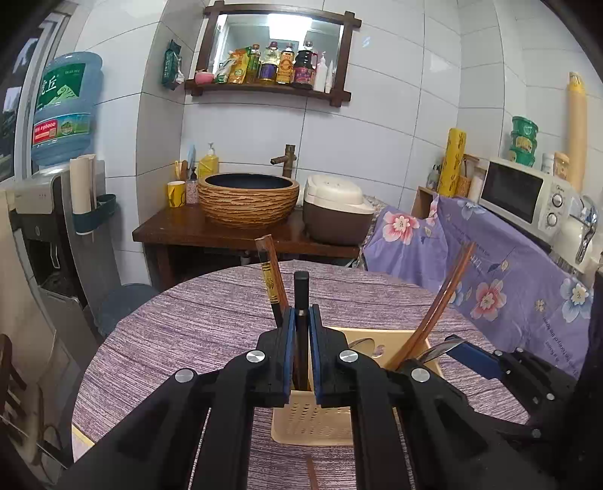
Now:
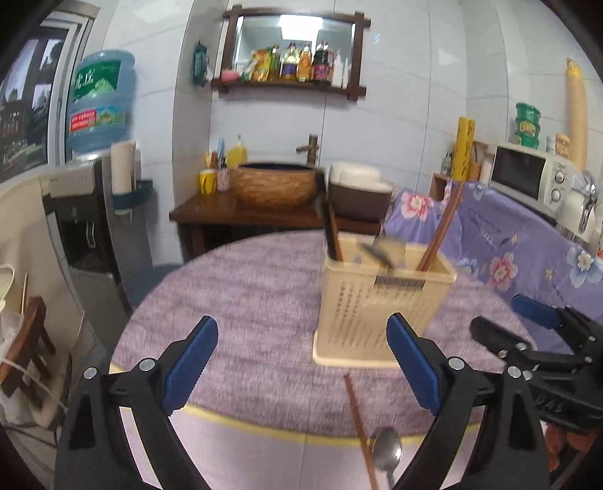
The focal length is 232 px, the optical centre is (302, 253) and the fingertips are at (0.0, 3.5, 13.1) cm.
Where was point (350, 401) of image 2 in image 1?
[311, 484]
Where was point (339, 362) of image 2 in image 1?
[299, 443]
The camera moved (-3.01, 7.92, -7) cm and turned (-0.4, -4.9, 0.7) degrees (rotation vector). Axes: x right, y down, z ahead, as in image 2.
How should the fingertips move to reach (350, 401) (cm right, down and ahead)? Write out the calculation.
Match in image 1: (311, 484)
Lens distortion: too large to triangulate
Depth by eye ≈ 22.8 cm
Right of the camera ≈ 5.7 cm
Down from the camera ≈ 17.5 cm
Offset = (right, down, depth) - fingertips = (5.7, 17.5, 22.8) - (0.0, 3.5, 13.1) = (5.7, 14.0, 9.7) cm
Between the fingers? no
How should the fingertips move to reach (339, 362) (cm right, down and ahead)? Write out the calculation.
Match in image 1: (299, 443)
Lens distortion: too large to triangulate
Depth by eye ≈ 27.9 cm
Right of the camera ≈ 4.9 cm
Down from the camera ≈ 14.4 cm
Offset = (right, down, depth) - fingertips = (4.9, 14.4, 27.9) - (0.0, 3.5, 13.1) = (4.9, 10.9, 14.8) cm
Between the fingers? no
